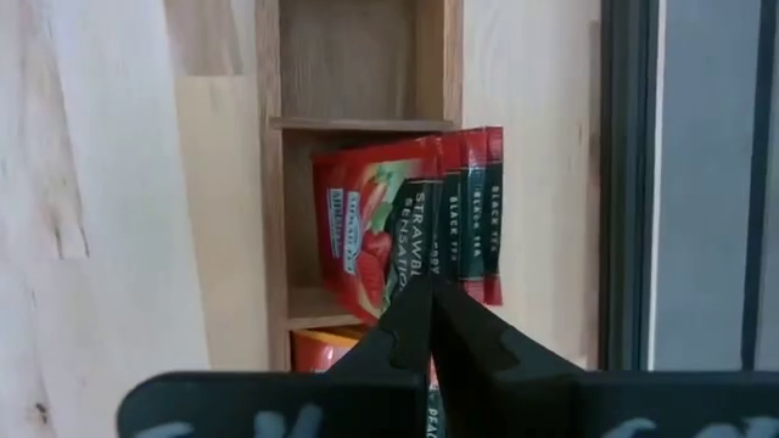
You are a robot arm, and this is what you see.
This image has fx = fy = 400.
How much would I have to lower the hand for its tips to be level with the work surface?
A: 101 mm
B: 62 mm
A: 101 mm
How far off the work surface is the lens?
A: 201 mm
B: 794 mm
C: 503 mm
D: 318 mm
A: 201 mm
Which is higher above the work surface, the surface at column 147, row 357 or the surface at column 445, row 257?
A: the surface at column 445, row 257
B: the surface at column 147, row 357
A: the surface at column 445, row 257
